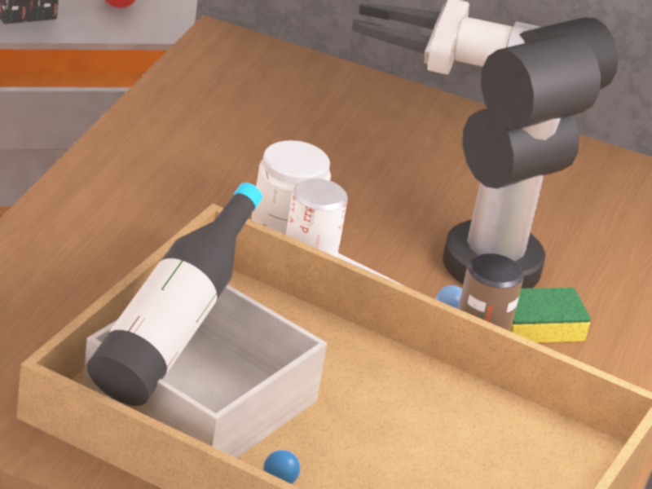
The distance between the camera and the bottle located at [170, 305] comes out to 7.4 feet.
Seen from the camera, the sponge located at [551, 315] lies at a depth of 8.3 feet.
Between point [343, 372] and point [460, 179], the one that comes first in depth is point [343, 372].
Of the ball located at [283, 465] and point [363, 167], the camera is closer to the ball located at [283, 465].
